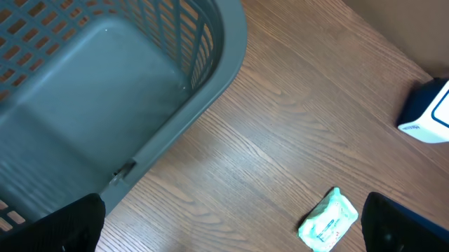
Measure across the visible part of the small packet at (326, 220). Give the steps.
Real size ≈ 7.4 cm
Endpoints: (314, 209), (343, 234)
Size in pixels = √((343 − 314)² + (234 − 209)²) = 38 px
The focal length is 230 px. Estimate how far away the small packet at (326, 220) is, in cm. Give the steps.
Distance from the camera = focal length × real size ÷ size in pixels = 230 × 7.4 ÷ 38 = 44.8 cm
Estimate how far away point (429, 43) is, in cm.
47.0
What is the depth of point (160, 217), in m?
0.440
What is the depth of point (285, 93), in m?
0.480
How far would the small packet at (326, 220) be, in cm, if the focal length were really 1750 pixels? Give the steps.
Distance from the camera = focal length × real size ÷ size in pixels = 1750 × 7.4 ÷ 38 = 340.8 cm
